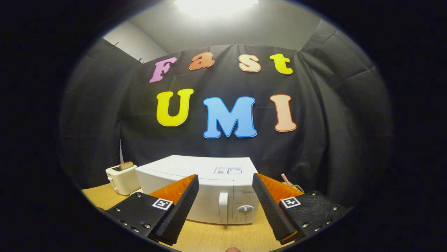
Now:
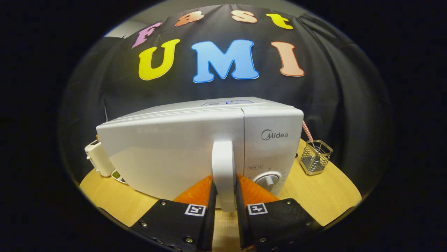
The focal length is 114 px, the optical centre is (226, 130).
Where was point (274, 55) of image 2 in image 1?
[271, 111]
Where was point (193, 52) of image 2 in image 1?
[205, 107]
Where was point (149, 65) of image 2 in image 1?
[167, 111]
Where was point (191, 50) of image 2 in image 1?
[203, 104]
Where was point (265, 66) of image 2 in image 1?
[262, 122]
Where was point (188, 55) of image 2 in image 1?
[200, 108]
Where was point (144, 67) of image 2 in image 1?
[161, 111]
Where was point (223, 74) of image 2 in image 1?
[228, 132]
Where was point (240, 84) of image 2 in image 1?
[241, 140]
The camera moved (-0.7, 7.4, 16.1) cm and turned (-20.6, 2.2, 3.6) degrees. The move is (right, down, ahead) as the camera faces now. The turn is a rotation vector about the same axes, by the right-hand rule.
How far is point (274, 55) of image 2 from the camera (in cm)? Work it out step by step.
Same point in image 1: (271, 111)
Lens distortion: too large to triangulate
Depth by eye ≈ 44.8 cm
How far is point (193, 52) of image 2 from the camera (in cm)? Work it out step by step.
Same point in image 1: (205, 107)
Lens distortion: too large to triangulate
Depth by eye ≈ 45.5 cm
